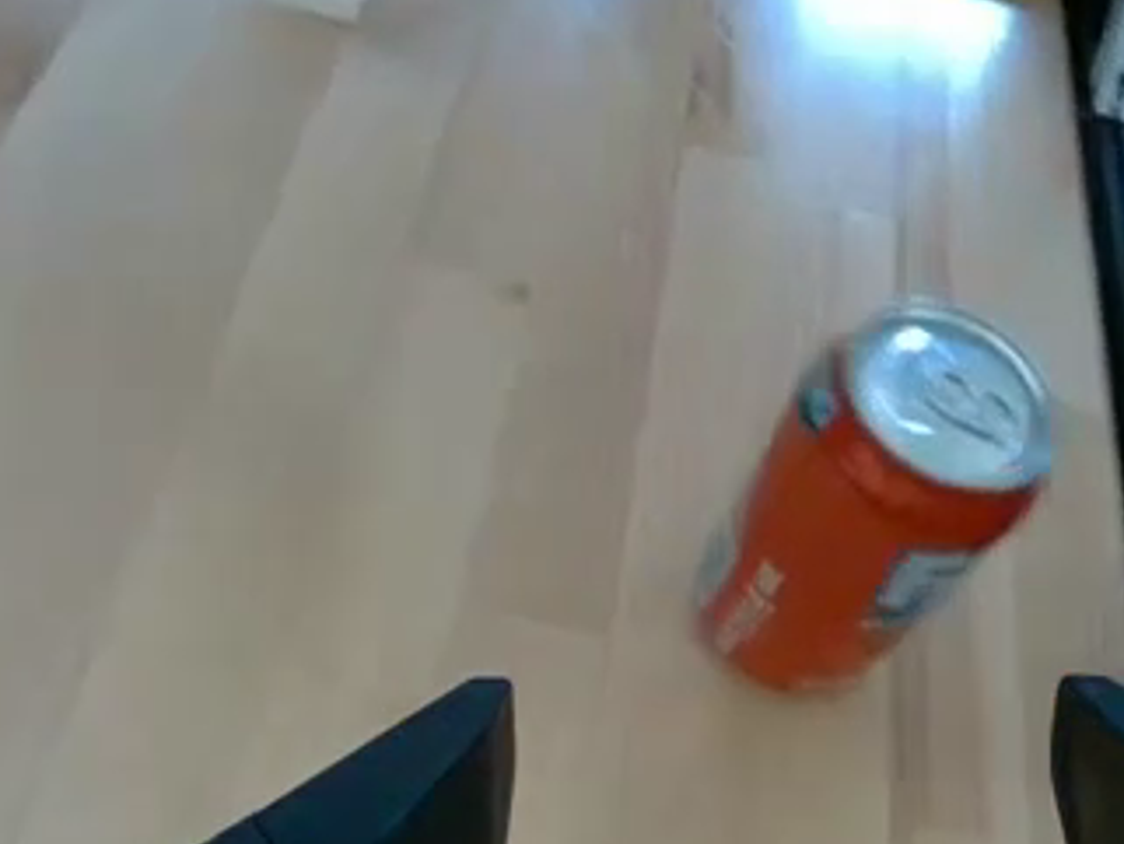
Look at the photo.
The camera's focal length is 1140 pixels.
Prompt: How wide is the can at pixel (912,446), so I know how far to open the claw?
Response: Something like 2.3 in.

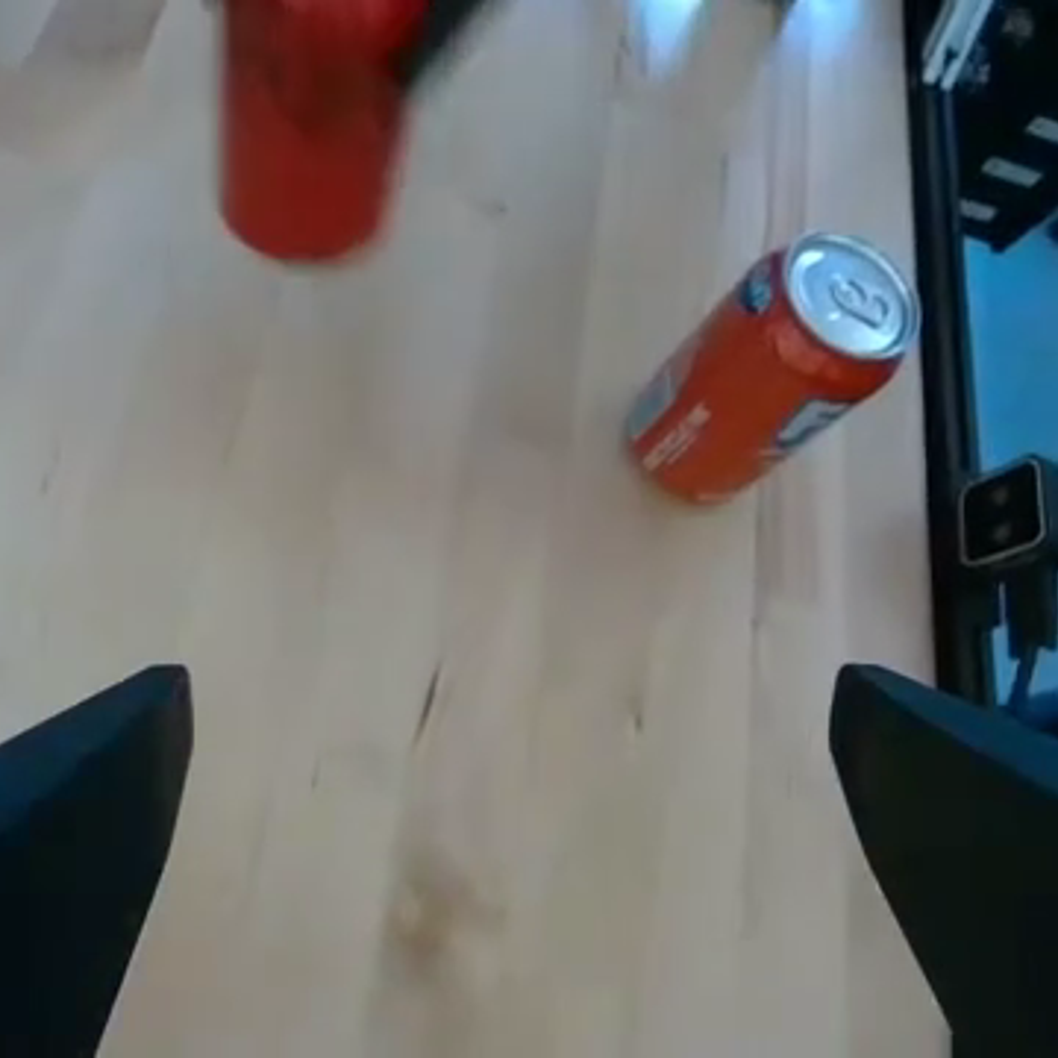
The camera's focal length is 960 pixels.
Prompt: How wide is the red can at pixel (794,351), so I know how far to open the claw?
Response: Something like 2.4 in.

